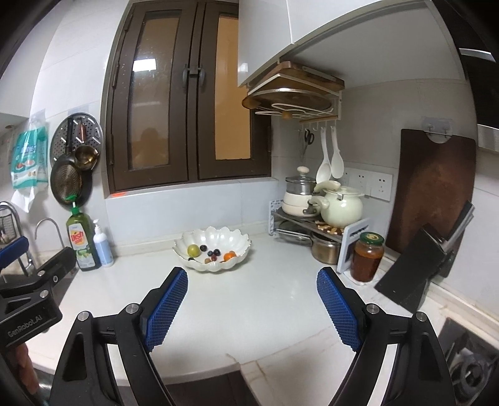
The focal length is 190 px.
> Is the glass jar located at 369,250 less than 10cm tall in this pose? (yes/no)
no
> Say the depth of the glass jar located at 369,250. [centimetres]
48.9
